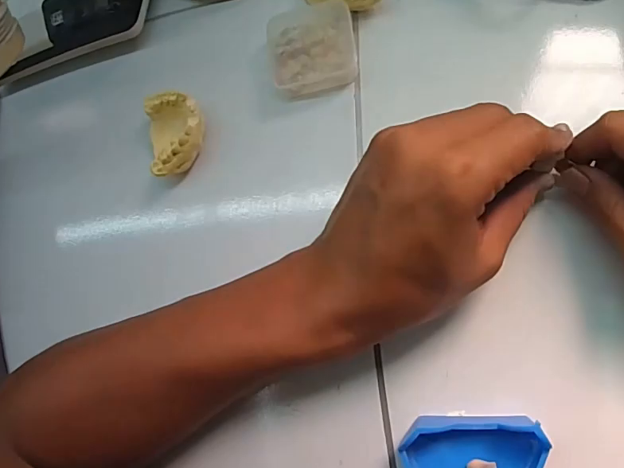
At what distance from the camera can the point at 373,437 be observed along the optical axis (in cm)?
26.5

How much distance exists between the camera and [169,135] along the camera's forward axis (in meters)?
0.31

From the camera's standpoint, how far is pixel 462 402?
0.25 m

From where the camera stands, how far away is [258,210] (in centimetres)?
29.6

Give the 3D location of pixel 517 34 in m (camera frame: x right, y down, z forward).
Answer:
(0.125, -0.131, 0.277)

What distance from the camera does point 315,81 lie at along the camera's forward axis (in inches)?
11.53

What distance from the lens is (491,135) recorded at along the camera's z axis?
190mm

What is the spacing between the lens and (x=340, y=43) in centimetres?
29.8

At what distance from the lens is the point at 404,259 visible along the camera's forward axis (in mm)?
199

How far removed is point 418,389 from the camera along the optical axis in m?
0.26
